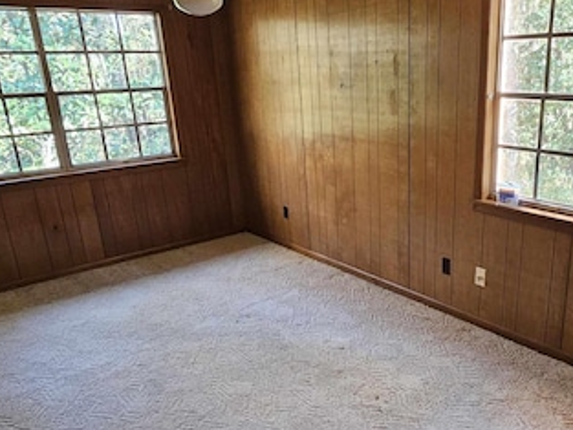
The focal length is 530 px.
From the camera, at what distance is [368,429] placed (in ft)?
7.42

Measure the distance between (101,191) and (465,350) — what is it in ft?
10.4

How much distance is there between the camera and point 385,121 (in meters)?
3.40

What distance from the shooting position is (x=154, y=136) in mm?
4855

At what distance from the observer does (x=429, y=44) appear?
2.98 metres

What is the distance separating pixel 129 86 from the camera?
4.66 meters

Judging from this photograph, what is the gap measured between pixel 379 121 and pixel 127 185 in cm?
231

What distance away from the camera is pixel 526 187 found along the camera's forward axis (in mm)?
2666

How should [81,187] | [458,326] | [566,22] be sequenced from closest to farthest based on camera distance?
[566,22] → [458,326] → [81,187]

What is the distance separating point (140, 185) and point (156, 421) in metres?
2.61

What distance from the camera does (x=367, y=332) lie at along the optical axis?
3.14 metres

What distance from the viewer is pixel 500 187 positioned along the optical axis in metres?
2.80

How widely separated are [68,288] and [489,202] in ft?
10.3

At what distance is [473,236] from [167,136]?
2.96 m

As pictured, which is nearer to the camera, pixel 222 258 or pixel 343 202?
pixel 343 202

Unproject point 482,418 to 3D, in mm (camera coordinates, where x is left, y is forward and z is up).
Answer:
(-899, 2220, -934)

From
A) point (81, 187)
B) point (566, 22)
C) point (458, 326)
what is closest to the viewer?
point (566, 22)

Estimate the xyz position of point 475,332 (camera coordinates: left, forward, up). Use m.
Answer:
(-1.14, 2.97, -0.71)

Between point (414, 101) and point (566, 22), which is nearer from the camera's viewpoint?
point (566, 22)

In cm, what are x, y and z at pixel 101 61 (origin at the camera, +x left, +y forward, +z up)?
(136, 454, 115)

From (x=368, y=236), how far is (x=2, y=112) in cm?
271

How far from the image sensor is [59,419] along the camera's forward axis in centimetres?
264

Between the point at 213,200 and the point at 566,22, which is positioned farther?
the point at 213,200
